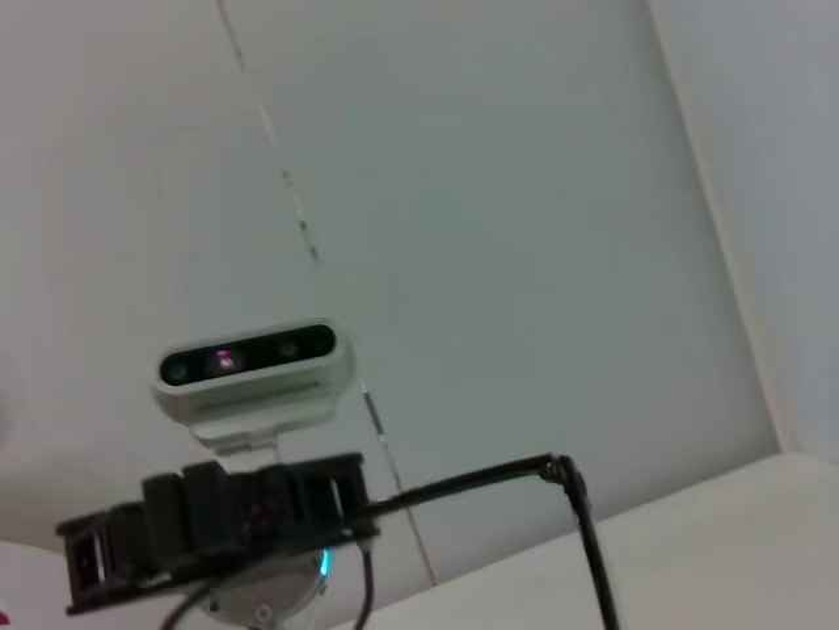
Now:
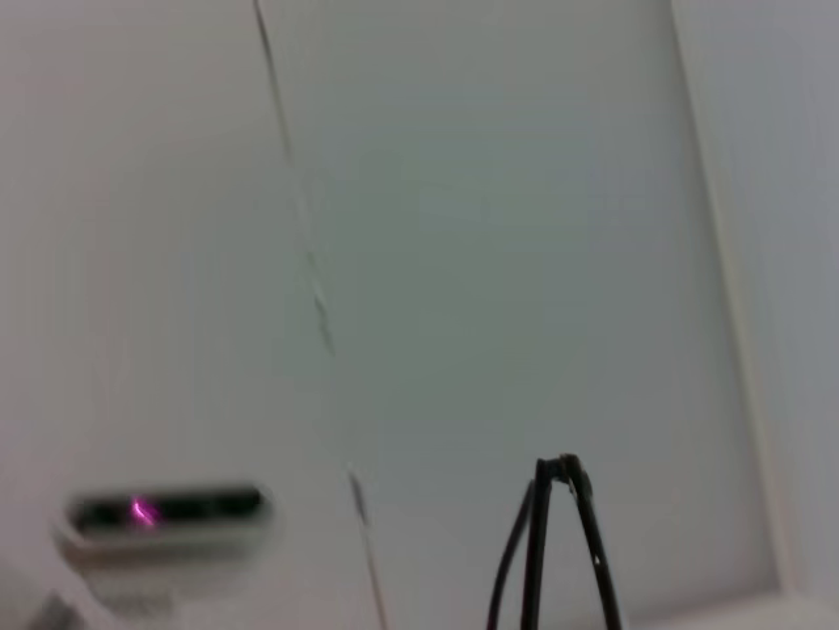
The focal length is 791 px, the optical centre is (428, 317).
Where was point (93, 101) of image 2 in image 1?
[62, 81]
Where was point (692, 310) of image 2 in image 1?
[668, 203]
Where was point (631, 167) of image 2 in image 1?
[593, 71]
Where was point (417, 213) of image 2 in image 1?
[392, 147]
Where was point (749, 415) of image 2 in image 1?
[731, 296]
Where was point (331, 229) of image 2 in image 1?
[311, 174]
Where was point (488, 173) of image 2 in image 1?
[455, 98]
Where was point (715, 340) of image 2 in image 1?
[692, 229]
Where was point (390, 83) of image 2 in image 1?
[346, 21]
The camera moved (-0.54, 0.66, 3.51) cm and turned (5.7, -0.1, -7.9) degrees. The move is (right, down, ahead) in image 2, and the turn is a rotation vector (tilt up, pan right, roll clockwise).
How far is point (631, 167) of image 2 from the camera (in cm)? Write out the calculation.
Match in image 1: (593, 71)
Lens distortion: small
With the camera's turn undone = (593, 71) rotated by (-5.7, 0.1, 7.9) degrees = (617, 179)
Disparity in x = 617 - 631 = -14 px
Pixels from centre = 617 - 428 = 189 px
Depth = (focal length · move right - pixels from centre · move ahead) / disparity = (791 · (-0.54) - 189 · 3.51) / (-14) = (-427.14 - 663.39) / (-14) = -1090.53 / (-14) = 77.9 cm
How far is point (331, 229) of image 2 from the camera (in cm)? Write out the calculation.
Match in image 1: (311, 174)
Lens distortion: small
With the camera's turn undone = (311, 174) rotated by (-5.7, 0.1, 7.9) degrees = (329, 240)
Disparity in y = 240 - 229 = 11 px
Pixels from centre = 240 - 317 = -77 px
Depth = (focal length · move down - pixels from centre · move ahead) / disparity = (791 · 0.66 - (-77) · 3.51) / 11 = (522.06 - (-270.27)) / 11 = 792.33 / 11 = 72.0 cm
